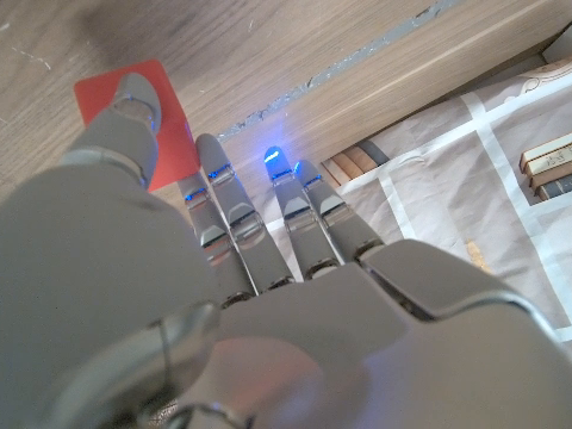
Input: Could you tell me how far apart pixel (x=42, y=75) and pixel (x=231, y=19) really are? (in centimetres)
Output: 12.1 cm
Input: Distance of pixel (x=89, y=85) from the lens? (in centimetres)
Output: 11.5 cm
Input: How far back from the lens is pixel (x=565, y=203)? (in centimetres)
Output: 39.8 cm
Input: Pixel (x=269, y=54) closer than pixel (x=231, y=19)? Yes or no?
Output: No
Input: distance camera pixel (x=42, y=75)
(in centimetres)
Output: 15.8 cm
